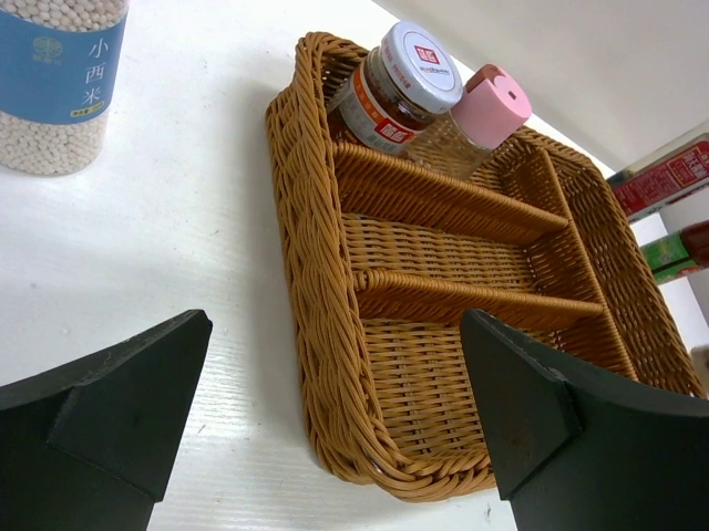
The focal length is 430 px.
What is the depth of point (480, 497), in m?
0.279
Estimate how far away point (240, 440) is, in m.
0.213
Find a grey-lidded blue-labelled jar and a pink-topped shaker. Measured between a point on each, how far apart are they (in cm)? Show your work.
Grey-lidded blue-labelled jar: at (60, 44), depth ≈ 15.5 cm
Pink-topped shaker: at (493, 110), depth ≈ 27.8 cm
Offset in the image plane ≈ 20.0 cm
Depth offset = 27.8 - 15.5 = 12.3 cm
Distance = sqrt(offset in the image plane^2 + depth offset^2) = sqrt(20.0^2 + 12.3^2) = 23.5 cm
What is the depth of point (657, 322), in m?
0.422
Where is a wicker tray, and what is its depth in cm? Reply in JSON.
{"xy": [394, 246], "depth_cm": 32.5}
